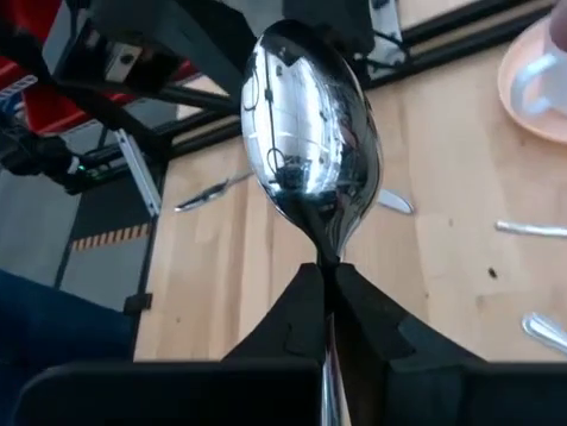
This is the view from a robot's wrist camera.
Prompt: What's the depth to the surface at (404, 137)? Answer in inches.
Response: 19.5 in

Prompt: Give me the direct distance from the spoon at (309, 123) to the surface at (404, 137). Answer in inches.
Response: 16.9 in

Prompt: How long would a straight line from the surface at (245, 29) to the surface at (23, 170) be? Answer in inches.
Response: 31.1 in

